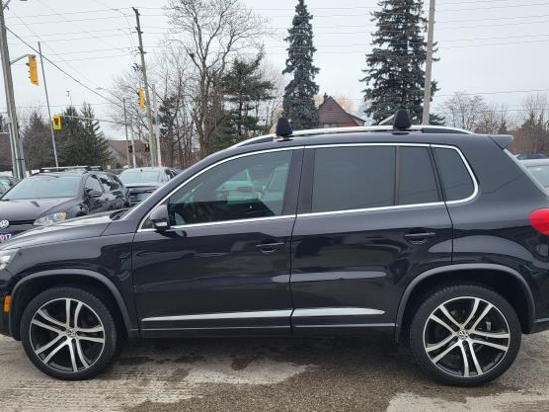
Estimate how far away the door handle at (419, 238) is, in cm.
290.7
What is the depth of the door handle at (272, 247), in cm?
300.3
